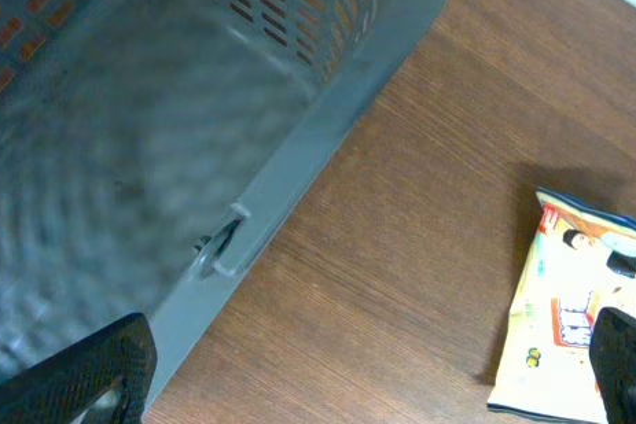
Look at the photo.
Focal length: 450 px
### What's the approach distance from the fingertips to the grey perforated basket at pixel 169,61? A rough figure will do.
0.33 metres

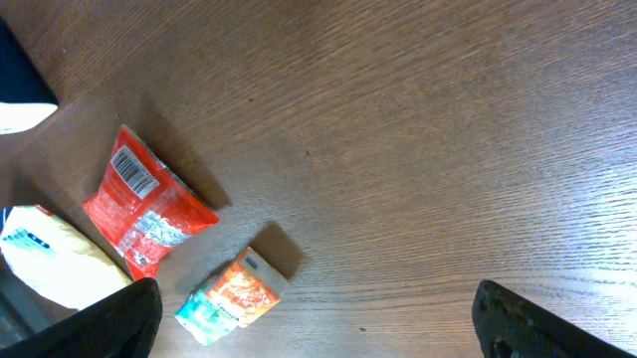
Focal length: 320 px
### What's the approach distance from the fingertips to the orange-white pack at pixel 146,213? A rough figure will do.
0.17 metres

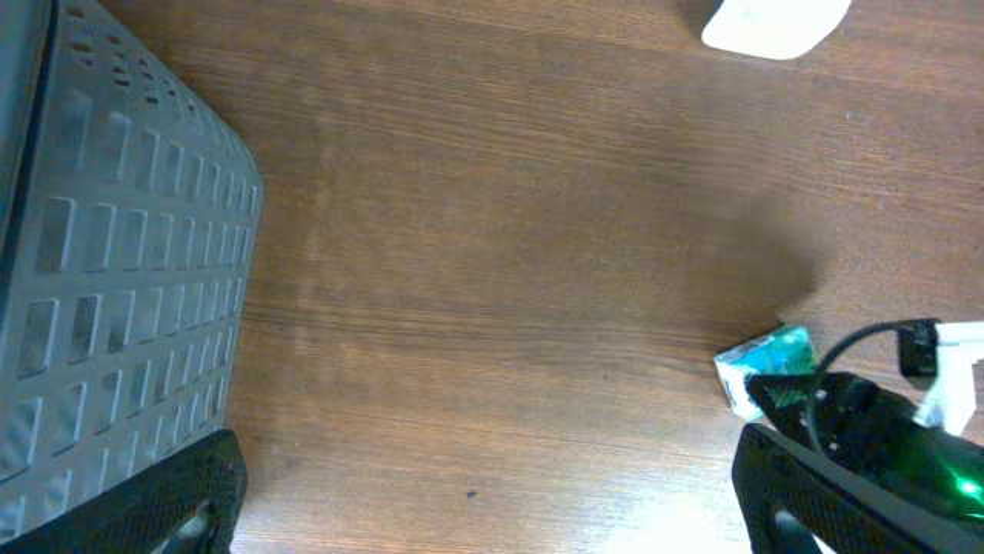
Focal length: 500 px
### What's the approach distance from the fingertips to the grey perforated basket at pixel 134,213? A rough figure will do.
0.14 metres

